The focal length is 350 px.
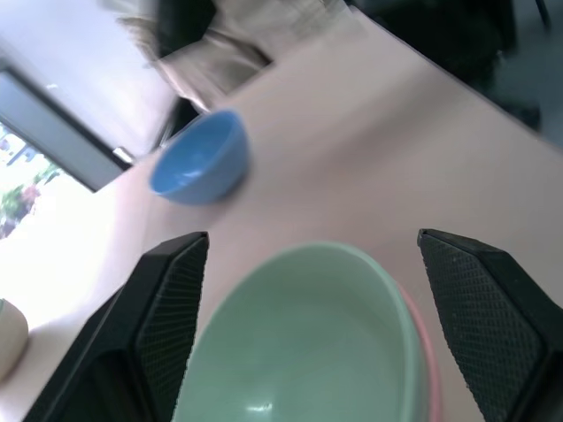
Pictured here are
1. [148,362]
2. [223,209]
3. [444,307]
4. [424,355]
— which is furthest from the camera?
[223,209]

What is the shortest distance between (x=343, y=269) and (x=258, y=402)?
0.090 metres

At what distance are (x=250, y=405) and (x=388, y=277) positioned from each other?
0.108 meters

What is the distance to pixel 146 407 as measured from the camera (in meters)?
0.063

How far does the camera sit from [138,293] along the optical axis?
66mm

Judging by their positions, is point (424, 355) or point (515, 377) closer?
point (515, 377)

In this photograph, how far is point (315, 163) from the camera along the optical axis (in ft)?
1.190

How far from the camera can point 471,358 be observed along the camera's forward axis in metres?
0.077

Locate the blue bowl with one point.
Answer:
(201,159)

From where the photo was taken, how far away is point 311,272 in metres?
0.200

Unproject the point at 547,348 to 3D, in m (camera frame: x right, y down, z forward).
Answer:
(0.042, 0.022, 0.056)

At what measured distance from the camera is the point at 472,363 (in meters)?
0.077

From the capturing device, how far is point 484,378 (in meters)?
0.072

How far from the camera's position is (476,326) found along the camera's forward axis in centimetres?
7.3

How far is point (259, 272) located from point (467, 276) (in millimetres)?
146

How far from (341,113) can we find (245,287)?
0.252 metres

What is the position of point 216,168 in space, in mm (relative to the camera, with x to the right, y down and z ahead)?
(-69, -46, 379)

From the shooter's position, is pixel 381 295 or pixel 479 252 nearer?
pixel 479 252
